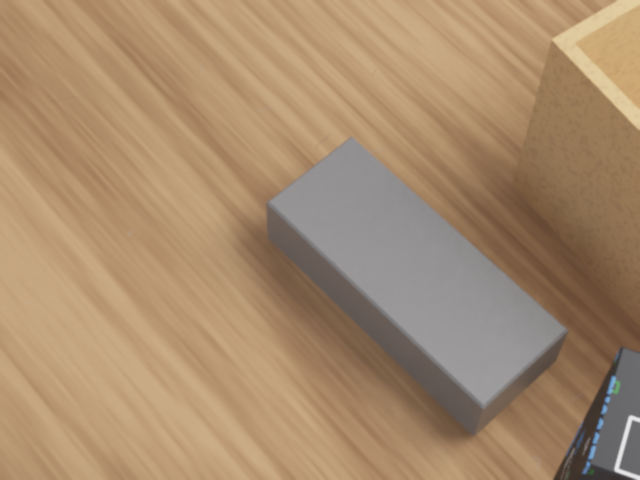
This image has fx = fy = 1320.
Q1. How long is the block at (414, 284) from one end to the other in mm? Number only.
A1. 145

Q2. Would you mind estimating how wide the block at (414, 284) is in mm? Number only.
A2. 64

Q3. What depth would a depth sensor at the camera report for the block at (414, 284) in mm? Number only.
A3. 608

